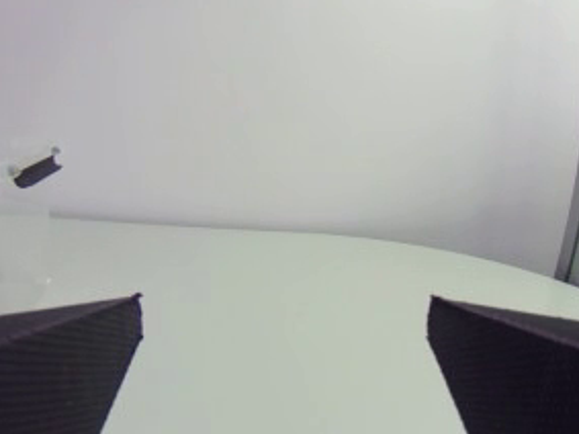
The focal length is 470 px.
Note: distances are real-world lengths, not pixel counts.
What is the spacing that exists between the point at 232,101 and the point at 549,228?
697 mm

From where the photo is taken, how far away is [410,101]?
0.775 m

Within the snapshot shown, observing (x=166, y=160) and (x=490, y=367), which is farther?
(x=166, y=160)

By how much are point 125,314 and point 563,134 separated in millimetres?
958

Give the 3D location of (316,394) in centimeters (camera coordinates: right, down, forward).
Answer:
(2.3, 15.2, 38.0)

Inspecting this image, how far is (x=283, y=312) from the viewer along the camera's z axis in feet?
1.706

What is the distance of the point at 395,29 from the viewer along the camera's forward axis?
0.733m

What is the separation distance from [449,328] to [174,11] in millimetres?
729

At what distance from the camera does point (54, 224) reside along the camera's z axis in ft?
2.365

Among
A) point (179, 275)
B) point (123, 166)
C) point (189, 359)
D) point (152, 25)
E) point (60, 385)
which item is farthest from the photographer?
point (123, 166)

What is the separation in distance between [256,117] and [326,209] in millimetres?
203

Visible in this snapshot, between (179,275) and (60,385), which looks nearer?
(60,385)

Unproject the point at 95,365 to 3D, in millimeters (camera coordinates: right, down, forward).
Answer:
(-37, 29, 81)

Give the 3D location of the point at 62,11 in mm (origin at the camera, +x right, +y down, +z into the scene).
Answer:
(-386, -343, 665)

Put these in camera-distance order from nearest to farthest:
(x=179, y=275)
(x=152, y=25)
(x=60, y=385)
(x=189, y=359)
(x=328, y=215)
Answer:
(x=60, y=385) → (x=189, y=359) → (x=179, y=275) → (x=152, y=25) → (x=328, y=215)

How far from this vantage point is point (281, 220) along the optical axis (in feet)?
2.690

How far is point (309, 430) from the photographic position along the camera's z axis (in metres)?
0.333

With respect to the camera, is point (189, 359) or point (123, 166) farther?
point (123, 166)

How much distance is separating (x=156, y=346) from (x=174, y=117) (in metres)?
0.437

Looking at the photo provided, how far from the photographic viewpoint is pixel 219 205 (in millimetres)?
802

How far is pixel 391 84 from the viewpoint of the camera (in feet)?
2.502

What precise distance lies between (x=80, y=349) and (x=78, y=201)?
2.553 ft

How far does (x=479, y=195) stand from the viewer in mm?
843
